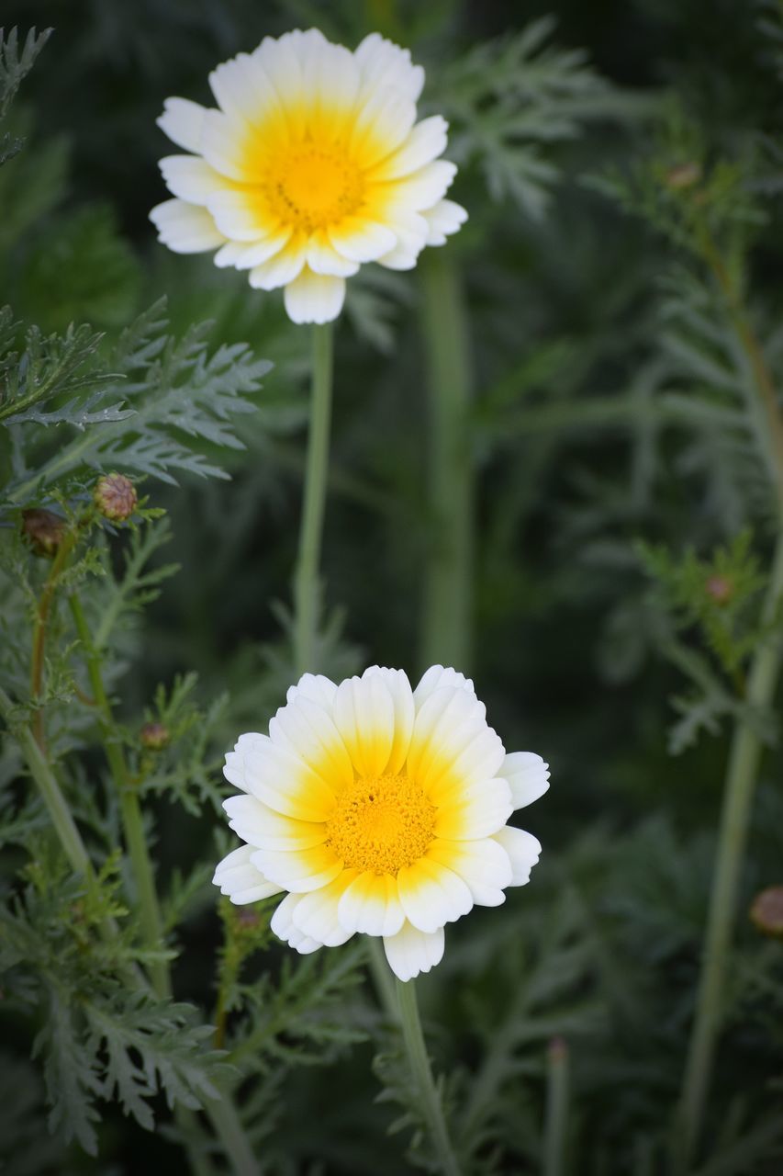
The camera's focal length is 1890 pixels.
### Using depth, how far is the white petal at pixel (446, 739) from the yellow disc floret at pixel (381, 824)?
0.019 m

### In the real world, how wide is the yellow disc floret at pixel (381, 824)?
0.019 m

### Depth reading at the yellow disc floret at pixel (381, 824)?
0.324 m

